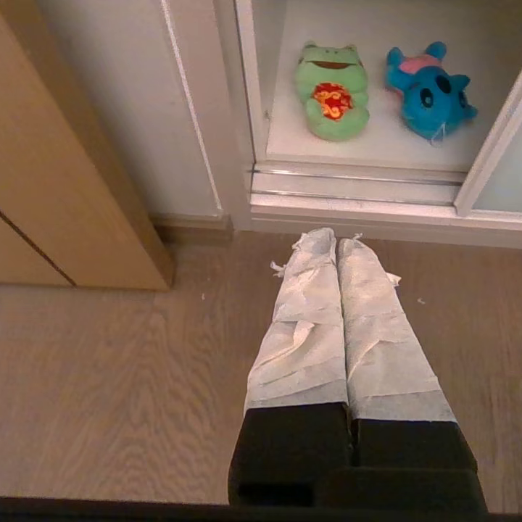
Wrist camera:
Check whether the green plush frog measures more than 3 inches from side to side. -> Yep
Give me the depth of the green plush frog. Answer in inches. No need to be exact. Number only. -> 30
